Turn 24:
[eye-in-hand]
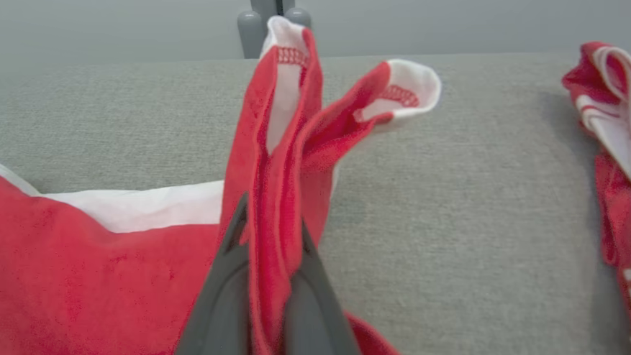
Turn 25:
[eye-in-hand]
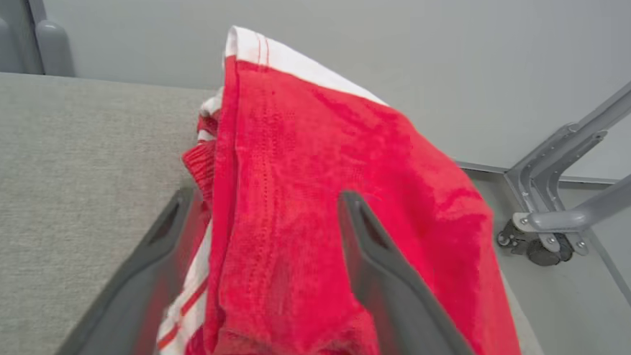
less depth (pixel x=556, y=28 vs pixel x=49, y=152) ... pixel x=49, y=152
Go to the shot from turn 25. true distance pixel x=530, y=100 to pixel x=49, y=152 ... 83.8 centimeters
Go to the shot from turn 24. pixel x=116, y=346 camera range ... 13.3 centimeters
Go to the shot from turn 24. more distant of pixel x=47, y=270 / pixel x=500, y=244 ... pixel x=500, y=244
